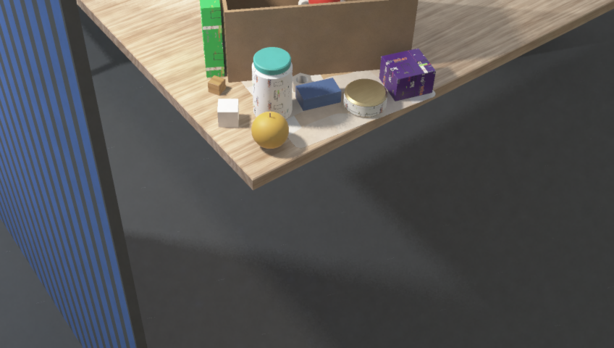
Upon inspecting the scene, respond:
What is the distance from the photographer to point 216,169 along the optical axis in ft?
8.850

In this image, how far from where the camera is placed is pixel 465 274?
95.14 inches

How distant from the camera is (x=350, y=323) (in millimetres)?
2287

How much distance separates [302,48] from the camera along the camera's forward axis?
166.3 cm

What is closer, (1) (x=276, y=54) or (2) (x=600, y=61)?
(1) (x=276, y=54)

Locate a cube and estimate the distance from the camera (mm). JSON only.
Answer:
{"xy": [228, 112], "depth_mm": 1572}

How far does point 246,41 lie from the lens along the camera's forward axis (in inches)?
64.09

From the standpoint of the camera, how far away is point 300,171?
2.699 m

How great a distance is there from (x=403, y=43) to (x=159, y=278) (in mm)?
1085

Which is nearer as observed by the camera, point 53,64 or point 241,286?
point 53,64

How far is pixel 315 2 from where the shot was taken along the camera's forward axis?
69.03 inches

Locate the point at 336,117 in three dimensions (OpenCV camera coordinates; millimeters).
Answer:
(57, -110, 1623)

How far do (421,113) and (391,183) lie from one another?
37.1 cm

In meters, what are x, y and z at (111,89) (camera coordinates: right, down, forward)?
(-0.698, -0.302, 2.969)

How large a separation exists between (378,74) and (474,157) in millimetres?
1129

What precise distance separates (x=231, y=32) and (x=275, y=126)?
0.227 m

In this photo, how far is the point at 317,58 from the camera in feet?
5.531

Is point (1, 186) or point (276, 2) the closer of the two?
point (276, 2)
